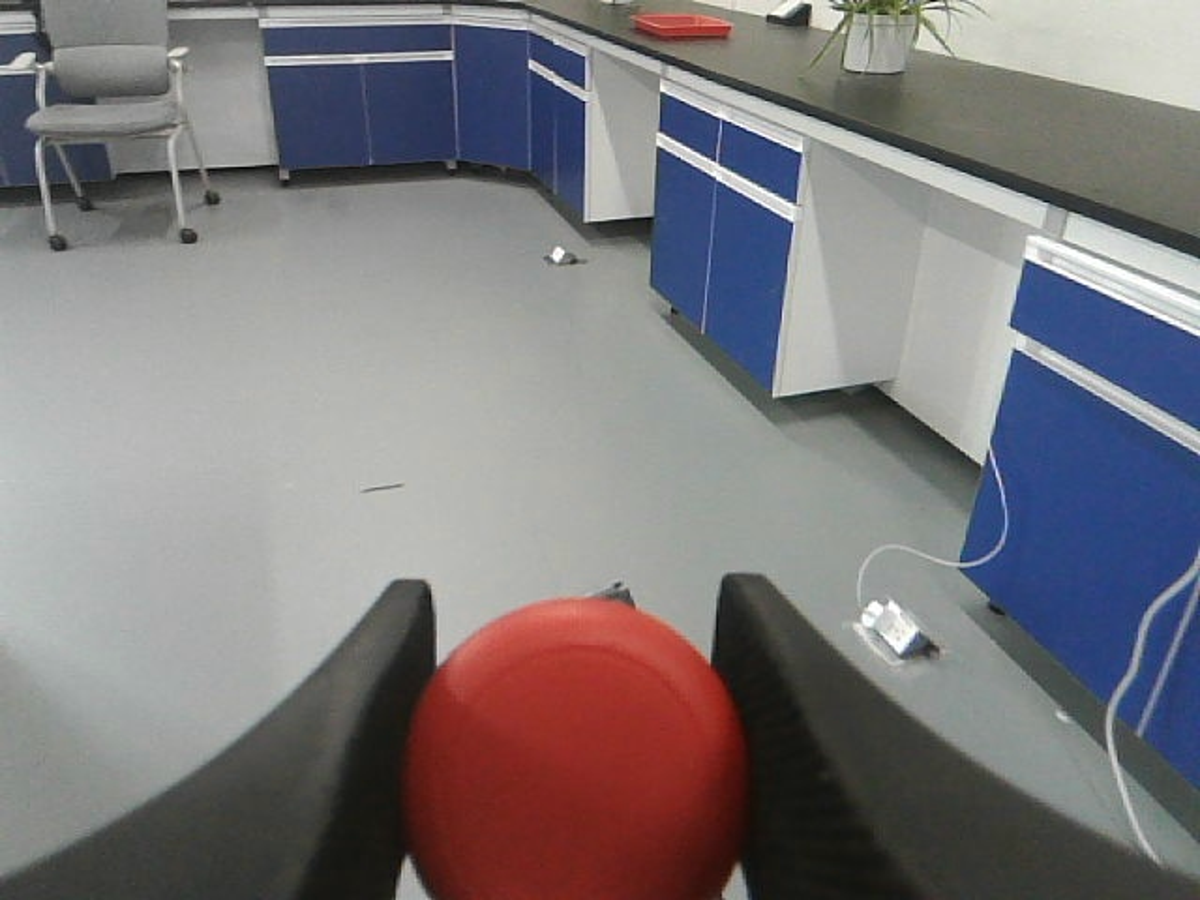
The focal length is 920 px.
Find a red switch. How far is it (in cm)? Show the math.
Position in the image: (572, 752)
Opposite edges: (409, 749), (745, 749)
Apparent size = 745 - 409 = 336 px
Real size ~ 3.7 cm
Distance = focal length * real size / apparent size = 920 * 3.7 / 336 = 10.1 cm
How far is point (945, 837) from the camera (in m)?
0.066
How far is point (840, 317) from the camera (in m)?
2.149
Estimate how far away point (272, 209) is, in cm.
383.7
